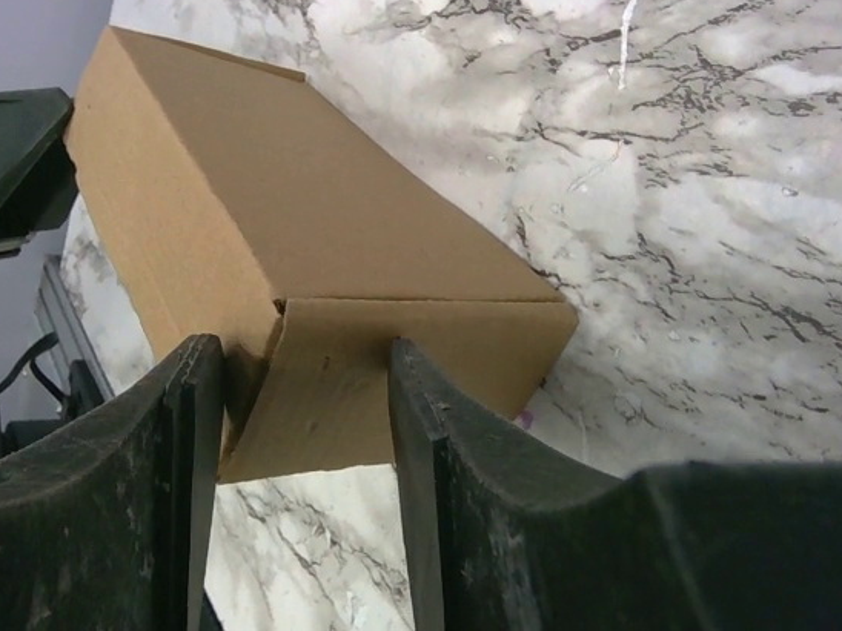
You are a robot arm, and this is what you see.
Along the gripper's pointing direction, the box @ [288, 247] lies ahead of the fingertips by 1.9 cm.
